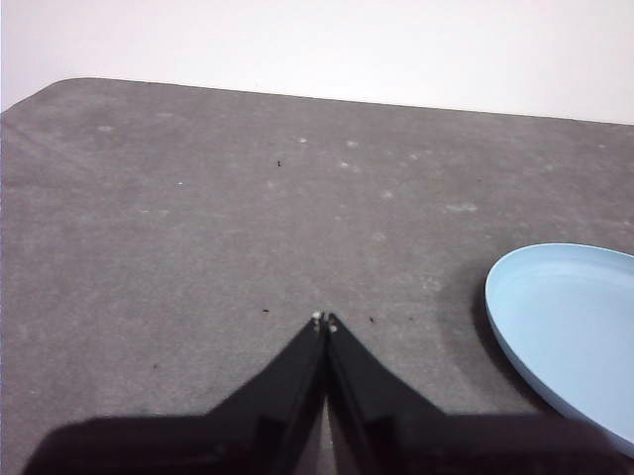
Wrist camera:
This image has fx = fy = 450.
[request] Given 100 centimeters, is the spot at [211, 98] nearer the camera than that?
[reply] Yes.
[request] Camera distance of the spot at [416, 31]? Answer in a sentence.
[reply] The photo places the spot at [416, 31] at a depth of 69.3 centimeters.
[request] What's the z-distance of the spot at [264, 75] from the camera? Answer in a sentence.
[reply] The z-distance from the camera to the spot at [264, 75] is 71.8 centimeters.
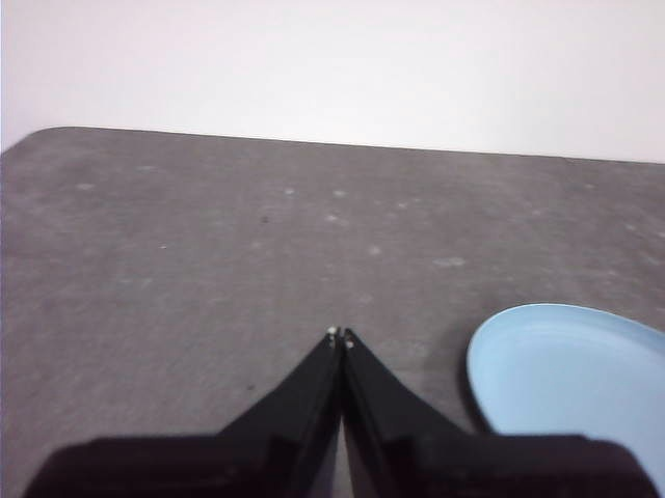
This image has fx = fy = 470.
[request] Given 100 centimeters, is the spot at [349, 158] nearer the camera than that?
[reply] Yes.
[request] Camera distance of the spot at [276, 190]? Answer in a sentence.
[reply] The photo places the spot at [276, 190] at a depth of 59.6 centimeters.
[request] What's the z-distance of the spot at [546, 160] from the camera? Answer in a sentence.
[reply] The z-distance from the camera to the spot at [546, 160] is 80.2 centimeters.
